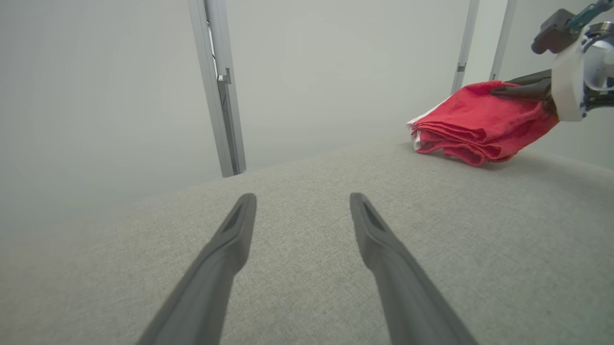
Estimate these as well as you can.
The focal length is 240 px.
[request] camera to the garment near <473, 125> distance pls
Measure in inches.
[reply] 12.5 inches.
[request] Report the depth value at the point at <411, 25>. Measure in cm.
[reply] 76.4 centimetres.
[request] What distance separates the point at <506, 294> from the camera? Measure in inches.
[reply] 5.5 inches.
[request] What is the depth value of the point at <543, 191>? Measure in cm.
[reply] 25.1 centimetres.
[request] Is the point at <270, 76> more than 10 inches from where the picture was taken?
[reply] Yes.
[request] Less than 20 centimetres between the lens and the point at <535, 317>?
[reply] Yes.
